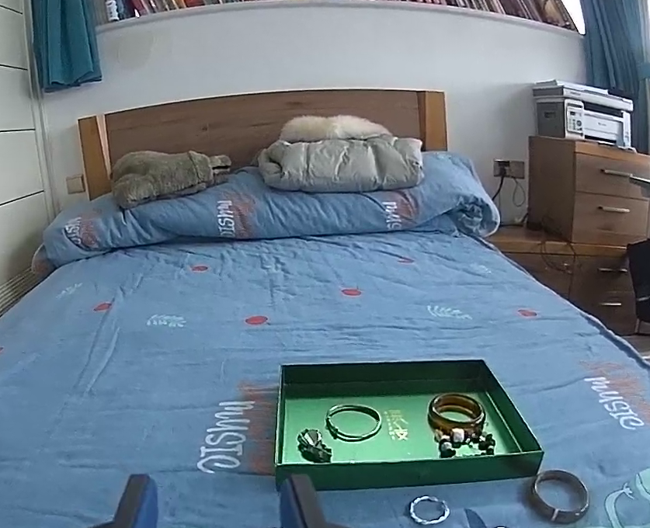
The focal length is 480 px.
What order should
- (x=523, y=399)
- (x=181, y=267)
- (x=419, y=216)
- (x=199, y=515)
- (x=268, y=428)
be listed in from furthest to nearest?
1. (x=419, y=216)
2. (x=181, y=267)
3. (x=523, y=399)
4. (x=268, y=428)
5. (x=199, y=515)

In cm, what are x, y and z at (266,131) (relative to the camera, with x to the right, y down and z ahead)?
(-22.1, -55.8, 193.9)

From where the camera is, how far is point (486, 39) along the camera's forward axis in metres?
1.977

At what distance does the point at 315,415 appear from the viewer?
0.579m

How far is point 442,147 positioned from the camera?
201.5cm

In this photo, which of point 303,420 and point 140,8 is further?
point 140,8

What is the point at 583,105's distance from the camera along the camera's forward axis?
1.801 m

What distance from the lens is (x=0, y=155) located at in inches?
59.68

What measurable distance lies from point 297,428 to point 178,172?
3.913 ft

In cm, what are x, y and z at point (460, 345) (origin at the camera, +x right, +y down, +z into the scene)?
(23.9, 13.1, 80.5)

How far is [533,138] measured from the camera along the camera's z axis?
208.6 cm

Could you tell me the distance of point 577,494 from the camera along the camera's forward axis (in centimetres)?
43.1

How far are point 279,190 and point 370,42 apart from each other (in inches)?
35.56

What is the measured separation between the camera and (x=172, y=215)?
1502 mm

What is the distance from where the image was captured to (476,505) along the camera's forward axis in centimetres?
42.4

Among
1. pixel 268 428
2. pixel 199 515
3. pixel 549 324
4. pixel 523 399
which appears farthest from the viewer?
pixel 549 324

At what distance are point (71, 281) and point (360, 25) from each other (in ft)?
5.186

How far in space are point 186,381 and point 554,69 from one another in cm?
226.1

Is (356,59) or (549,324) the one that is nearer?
(549,324)

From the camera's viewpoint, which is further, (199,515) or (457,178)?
(457,178)

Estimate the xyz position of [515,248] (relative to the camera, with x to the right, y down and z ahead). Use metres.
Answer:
(0.769, -0.092, 1.822)

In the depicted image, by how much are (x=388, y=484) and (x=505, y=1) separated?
228.7 cm

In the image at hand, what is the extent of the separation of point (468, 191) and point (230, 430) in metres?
1.339
